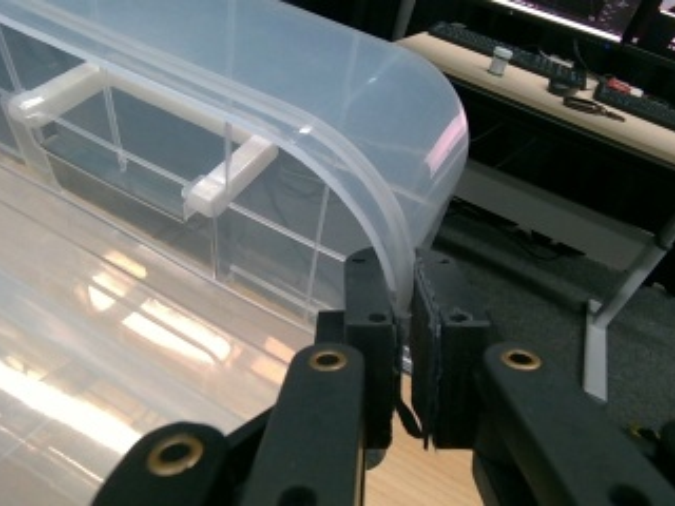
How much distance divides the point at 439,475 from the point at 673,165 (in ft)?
2.677

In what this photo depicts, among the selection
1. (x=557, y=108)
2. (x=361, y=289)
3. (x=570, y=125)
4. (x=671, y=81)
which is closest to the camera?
(x=361, y=289)

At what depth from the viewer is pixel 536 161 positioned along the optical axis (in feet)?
5.603

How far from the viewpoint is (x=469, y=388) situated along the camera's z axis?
0.254ft

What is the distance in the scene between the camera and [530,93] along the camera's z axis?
98.9 cm

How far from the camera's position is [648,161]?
0.822 m

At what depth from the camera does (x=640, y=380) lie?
143.6 cm

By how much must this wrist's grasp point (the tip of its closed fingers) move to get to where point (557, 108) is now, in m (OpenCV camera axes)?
(0.457, -0.316, 0.843)

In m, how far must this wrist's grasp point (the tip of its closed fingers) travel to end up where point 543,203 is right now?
1.557

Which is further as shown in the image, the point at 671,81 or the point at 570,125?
the point at 671,81

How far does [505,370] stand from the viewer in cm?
6.7

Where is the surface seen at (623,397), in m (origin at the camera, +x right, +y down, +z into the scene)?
(0.884, 0.447, 1.367)

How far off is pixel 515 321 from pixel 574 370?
9.24 inches

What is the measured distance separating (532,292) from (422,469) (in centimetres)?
149.4

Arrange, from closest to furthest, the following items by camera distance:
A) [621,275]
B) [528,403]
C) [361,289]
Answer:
[528,403] < [361,289] < [621,275]

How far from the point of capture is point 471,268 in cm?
172.9

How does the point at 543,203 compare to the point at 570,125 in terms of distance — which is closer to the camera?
the point at 570,125

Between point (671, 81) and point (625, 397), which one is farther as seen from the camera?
point (625, 397)

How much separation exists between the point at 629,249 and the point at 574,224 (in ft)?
0.609

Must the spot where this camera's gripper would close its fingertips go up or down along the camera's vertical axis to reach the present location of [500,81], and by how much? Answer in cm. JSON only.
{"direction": "up", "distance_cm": 39.5}

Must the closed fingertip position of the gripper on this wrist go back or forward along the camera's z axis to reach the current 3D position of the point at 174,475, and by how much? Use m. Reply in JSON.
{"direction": "back", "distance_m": 0.060}

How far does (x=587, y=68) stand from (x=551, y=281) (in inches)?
32.03

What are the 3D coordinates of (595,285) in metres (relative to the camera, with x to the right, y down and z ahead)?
(1.050, 0.133, 1.806)

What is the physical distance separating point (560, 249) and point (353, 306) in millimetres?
2060

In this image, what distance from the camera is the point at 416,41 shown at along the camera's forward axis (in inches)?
43.57

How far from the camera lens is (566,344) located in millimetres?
1498

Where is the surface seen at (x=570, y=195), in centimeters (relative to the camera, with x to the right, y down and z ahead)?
(90.2, -22.4, 172.6)
